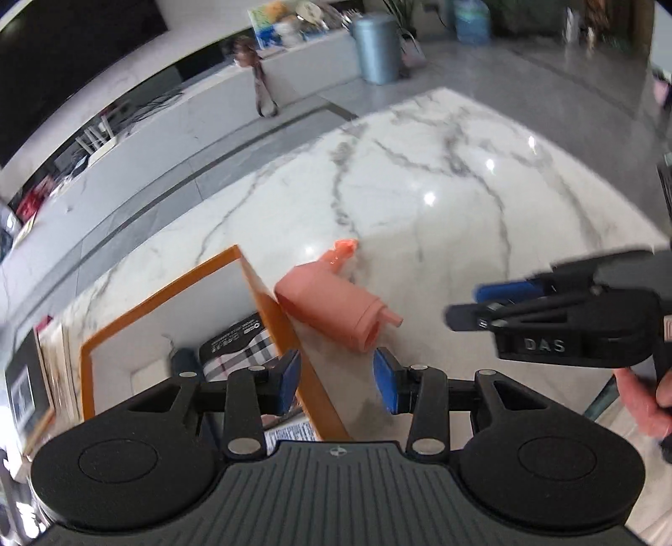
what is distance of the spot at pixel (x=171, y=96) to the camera 130.4 cm
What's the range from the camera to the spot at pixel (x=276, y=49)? 136.5 cm
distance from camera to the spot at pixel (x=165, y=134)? 131.4 cm
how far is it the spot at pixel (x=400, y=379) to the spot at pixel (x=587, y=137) 173.3 cm
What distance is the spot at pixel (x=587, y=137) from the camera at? 106.1 cm
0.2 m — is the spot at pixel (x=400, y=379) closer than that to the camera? yes
